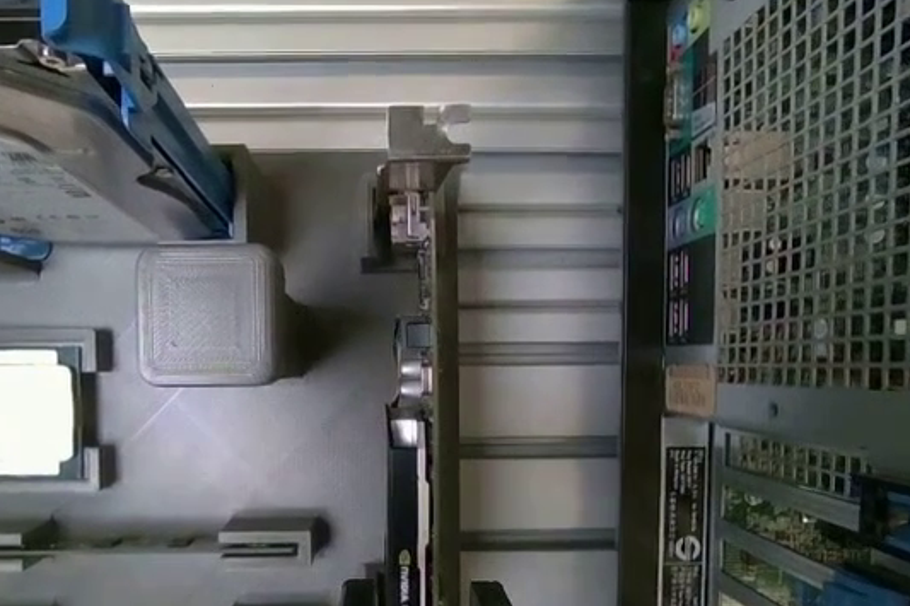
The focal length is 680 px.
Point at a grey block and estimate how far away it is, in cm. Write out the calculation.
Location: (207, 313)
Edges: (137, 314), (282, 314)
Span in the image = 282 − 137 = 145 px
Real span ≈ 2.9 cm
Depth = focal length × real span ÷ span in the image = 680 × 2.9 ÷ 145 = 13.6 cm
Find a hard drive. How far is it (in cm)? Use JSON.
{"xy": [0, 140], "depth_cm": 15.8}
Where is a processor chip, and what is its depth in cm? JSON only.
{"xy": [23, 412], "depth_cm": 26.0}
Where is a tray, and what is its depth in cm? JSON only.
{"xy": [292, 473], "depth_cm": 27.7}
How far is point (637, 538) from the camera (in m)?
0.27
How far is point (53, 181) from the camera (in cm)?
18.8
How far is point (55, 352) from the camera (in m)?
0.26
